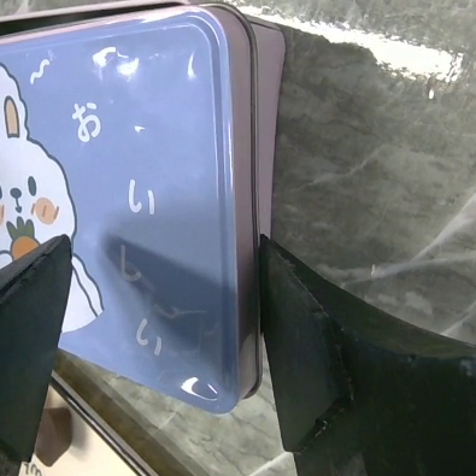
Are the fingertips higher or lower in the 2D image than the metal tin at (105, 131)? lower
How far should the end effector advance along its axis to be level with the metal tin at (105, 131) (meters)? 0.025
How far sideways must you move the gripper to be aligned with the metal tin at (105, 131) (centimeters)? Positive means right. -1.7
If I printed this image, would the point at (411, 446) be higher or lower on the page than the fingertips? lower
